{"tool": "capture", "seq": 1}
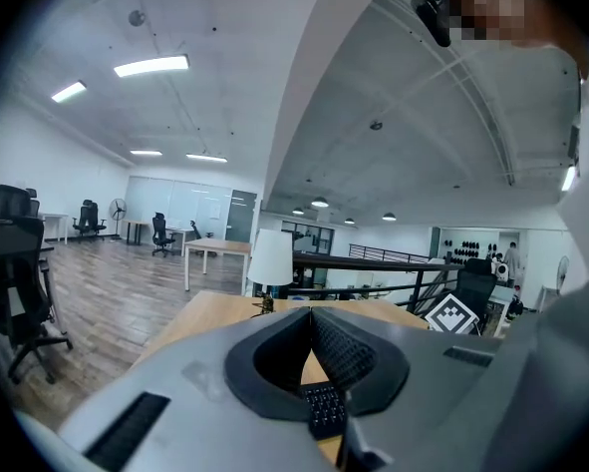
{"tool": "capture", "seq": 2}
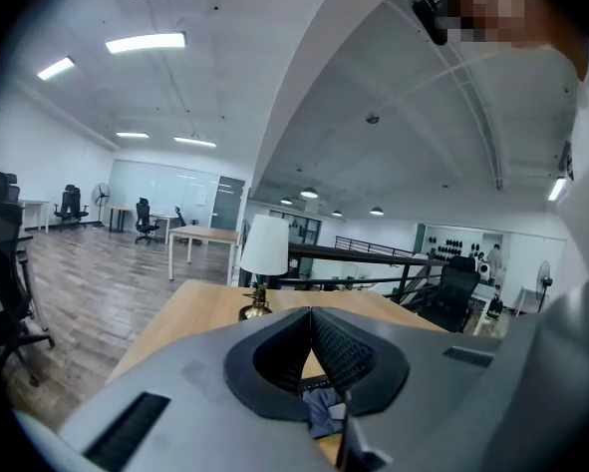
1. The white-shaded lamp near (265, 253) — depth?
0.4 metres.
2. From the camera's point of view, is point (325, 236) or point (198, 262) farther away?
Point (325, 236).
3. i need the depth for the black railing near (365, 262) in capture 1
1.0 metres.
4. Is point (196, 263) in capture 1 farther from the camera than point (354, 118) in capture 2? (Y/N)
Y.
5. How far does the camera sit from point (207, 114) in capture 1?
2.7 metres.
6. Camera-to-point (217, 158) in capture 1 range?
3.6 metres.
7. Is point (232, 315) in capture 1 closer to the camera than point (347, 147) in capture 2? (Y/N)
Y.
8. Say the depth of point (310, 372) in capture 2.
0.3 metres.
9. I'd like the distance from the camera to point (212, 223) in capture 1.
4.7 metres.
